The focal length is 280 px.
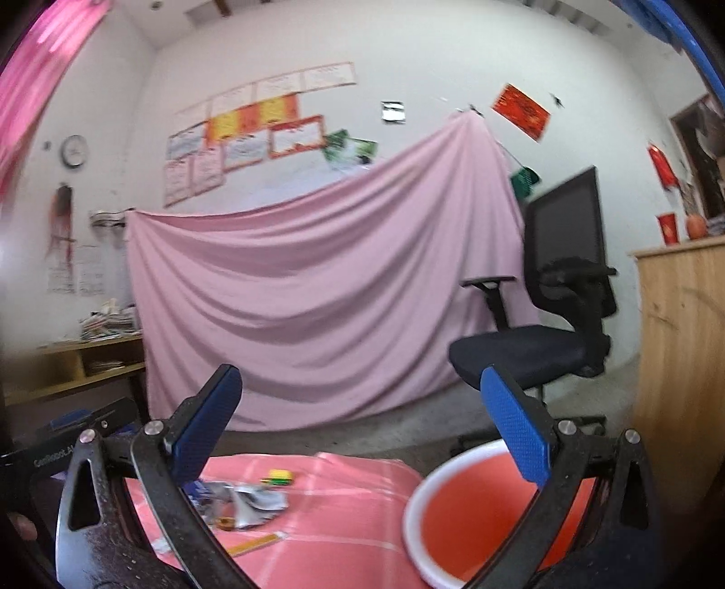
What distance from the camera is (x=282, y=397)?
104.8 cm

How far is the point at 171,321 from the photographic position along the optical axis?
41.17 inches

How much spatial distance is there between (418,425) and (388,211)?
0.916 m

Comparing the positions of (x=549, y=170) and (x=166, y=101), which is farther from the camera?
(x=166, y=101)

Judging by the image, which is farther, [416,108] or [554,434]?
[416,108]

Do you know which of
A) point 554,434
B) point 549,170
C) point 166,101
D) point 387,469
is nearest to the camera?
point 554,434

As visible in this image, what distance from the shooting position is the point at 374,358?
3.423 feet

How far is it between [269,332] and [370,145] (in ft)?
3.025

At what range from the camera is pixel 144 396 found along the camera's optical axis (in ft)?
3.708

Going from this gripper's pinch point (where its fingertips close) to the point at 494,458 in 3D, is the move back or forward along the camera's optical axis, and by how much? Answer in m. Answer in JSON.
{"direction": "forward", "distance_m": 0.175}

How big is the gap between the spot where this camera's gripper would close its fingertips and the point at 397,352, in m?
0.941

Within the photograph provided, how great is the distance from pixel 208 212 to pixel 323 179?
57.4 centimetres

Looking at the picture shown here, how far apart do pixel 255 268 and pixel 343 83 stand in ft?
3.447

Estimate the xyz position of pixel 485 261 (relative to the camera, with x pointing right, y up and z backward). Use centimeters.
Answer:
(51.9, 11.3, -104.1)

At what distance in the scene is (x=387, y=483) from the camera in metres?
0.295

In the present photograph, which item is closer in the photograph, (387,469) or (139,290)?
(387,469)

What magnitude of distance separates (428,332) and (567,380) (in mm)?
854

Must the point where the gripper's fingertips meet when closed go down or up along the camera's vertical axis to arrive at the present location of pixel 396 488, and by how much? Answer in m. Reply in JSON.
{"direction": "down", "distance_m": 0.215}

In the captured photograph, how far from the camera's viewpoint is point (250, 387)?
1047 millimetres

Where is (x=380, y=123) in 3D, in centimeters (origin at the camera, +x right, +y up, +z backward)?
(10.9, 77.7, -114.6)

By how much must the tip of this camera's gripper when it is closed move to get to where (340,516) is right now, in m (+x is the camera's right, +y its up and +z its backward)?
(-0.019, -0.206, -0.095)

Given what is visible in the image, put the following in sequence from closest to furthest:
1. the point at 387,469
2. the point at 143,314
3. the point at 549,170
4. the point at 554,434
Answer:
the point at 554,434 → the point at 387,469 → the point at 143,314 → the point at 549,170

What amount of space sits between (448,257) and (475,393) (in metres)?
0.608

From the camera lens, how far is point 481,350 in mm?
742

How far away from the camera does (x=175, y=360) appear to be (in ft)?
3.363

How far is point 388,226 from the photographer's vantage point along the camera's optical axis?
3.559 feet

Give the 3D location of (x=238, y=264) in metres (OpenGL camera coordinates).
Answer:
(-0.497, 0.101, -1.085)
